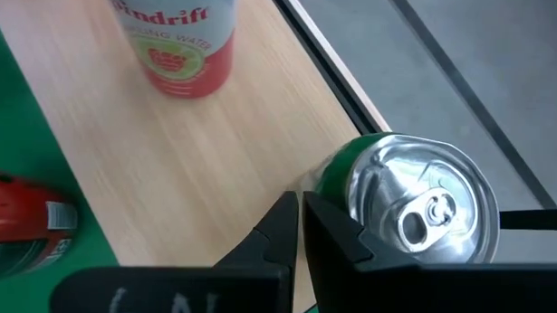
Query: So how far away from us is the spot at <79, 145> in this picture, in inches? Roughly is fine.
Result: 8 in
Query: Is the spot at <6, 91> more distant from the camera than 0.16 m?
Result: yes
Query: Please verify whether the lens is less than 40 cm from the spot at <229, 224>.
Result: yes
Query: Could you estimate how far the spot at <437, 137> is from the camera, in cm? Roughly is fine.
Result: 126 cm
